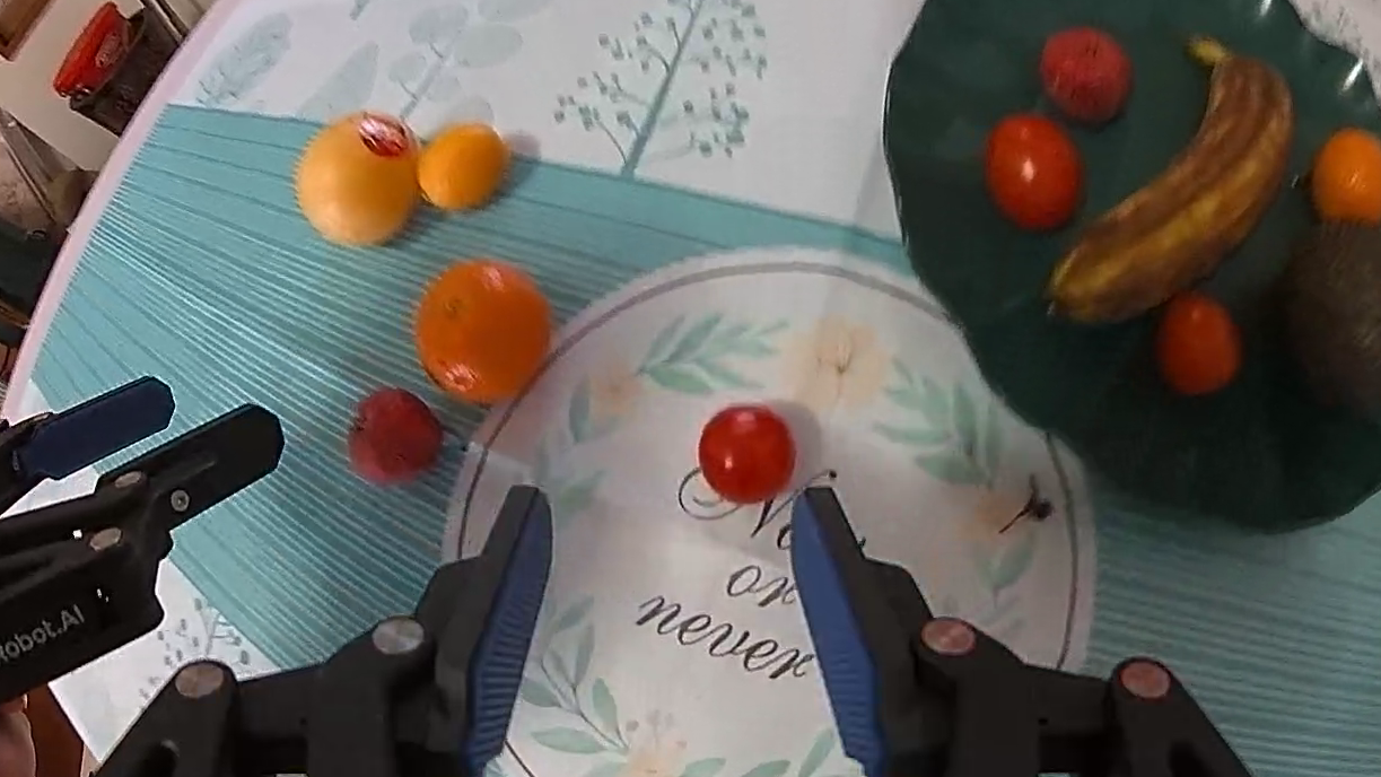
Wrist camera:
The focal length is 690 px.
Answer true or false: the banana is to the left of the red tomato at (746, 450).
Answer: false
To push the banana toward the red tomato at (746, 450), which side of the banana does my hand go on, right or left, from the camera's view?
Answer: right
After the wrist spins the camera 360 degrees about its viewing axis, where does the dark green plate at (959, 45) appear, right or left?
Answer: right
